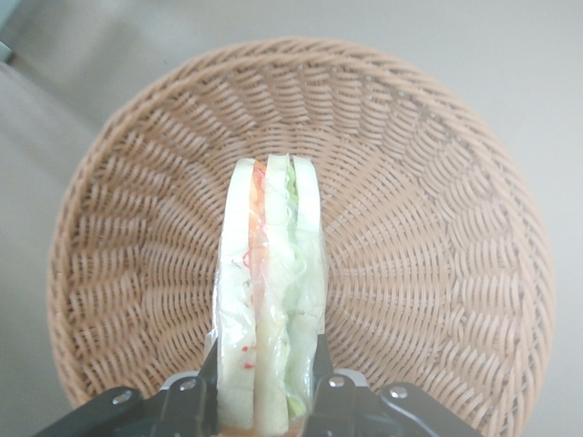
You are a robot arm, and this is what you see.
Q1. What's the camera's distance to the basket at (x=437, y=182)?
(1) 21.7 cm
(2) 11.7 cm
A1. 1

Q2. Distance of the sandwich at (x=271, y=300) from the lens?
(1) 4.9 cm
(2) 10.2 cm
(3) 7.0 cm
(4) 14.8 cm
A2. 4

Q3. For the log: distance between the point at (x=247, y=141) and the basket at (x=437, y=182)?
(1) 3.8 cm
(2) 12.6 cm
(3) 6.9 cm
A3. 2

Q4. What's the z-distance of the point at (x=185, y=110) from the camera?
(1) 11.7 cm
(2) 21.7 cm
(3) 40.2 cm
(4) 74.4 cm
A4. 2

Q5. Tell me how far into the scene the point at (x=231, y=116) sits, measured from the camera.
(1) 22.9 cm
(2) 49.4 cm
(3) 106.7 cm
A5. 1

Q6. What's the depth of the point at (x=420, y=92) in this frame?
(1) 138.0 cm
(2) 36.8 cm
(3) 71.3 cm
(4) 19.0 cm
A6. 4

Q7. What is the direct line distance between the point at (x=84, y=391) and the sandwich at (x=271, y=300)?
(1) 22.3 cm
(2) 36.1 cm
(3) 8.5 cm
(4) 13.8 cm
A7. 4

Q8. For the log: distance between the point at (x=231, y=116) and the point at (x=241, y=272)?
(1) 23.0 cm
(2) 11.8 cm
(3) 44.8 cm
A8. 2

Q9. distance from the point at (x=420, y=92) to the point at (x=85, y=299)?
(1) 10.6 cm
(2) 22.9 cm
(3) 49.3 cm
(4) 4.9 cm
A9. 2

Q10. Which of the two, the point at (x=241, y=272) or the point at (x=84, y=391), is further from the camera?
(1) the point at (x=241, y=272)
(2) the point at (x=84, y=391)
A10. 2

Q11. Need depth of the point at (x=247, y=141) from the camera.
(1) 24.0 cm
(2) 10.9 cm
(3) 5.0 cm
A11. 1

